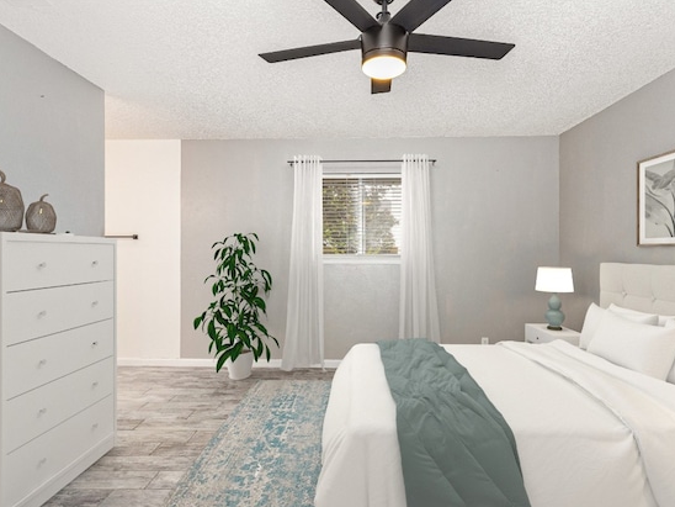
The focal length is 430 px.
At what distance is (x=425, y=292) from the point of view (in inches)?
179

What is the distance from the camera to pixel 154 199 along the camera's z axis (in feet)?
15.9

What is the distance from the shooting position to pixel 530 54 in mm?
2721

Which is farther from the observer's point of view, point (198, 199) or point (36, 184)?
point (198, 199)

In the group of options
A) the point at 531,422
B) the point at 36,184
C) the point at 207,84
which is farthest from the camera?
the point at 207,84

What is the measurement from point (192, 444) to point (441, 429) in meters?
1.90

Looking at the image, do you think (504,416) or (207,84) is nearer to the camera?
(504,416)

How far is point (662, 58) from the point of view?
8.98 ft

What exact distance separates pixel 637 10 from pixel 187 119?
3.52 m

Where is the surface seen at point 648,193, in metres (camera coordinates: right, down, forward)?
(2.31, -0.45, 3.13)

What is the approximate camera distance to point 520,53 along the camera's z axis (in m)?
2.71

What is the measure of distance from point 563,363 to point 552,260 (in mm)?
2391

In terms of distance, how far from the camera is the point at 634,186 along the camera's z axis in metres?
3.31

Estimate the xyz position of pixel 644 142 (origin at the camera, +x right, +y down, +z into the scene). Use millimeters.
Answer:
(2311, -832, 3169)

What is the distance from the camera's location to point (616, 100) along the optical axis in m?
3.51

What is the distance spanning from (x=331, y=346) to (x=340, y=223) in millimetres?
1365

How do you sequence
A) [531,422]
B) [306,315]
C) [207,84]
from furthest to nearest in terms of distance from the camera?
1. [306,315]
2. [207,84]
3. [531,422]

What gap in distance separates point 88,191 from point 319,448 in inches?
98.8

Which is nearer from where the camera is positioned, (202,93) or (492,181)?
(202,93)

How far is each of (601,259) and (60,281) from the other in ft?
13.5

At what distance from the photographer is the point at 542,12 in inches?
88.1

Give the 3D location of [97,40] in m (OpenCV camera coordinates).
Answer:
(-1.45, -1.29, 2.62)

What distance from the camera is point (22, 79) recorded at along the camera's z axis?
8.66ft
